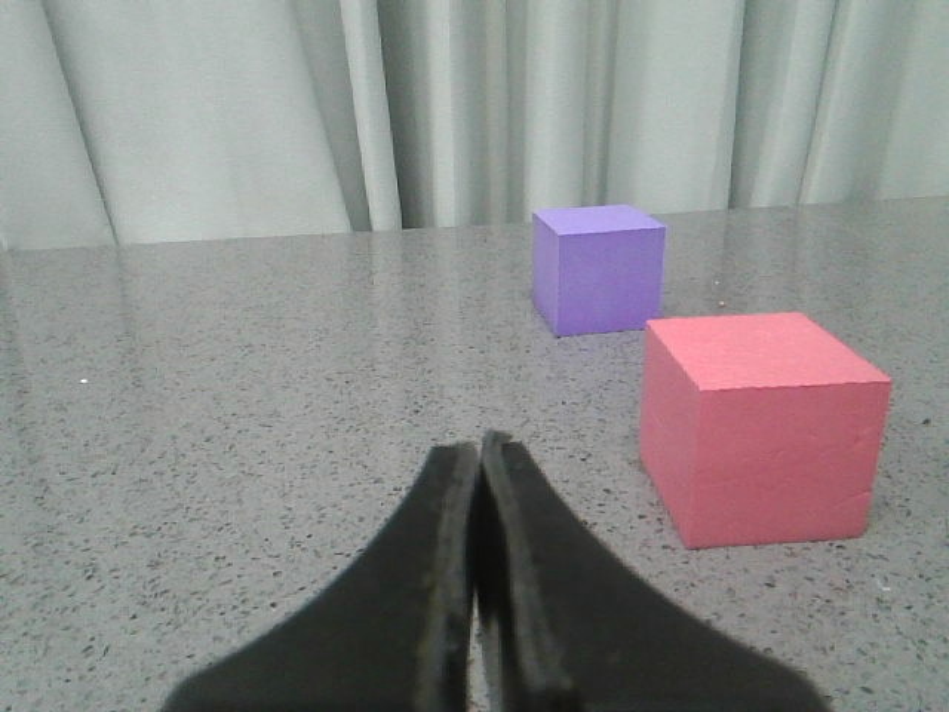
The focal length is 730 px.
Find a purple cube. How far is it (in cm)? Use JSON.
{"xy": [596, 267], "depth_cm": 39.8}
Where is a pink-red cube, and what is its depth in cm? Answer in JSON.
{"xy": [759, 427], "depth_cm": 22.6}
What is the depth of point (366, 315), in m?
0.45
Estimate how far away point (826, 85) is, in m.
0.66
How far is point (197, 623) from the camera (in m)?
0.22
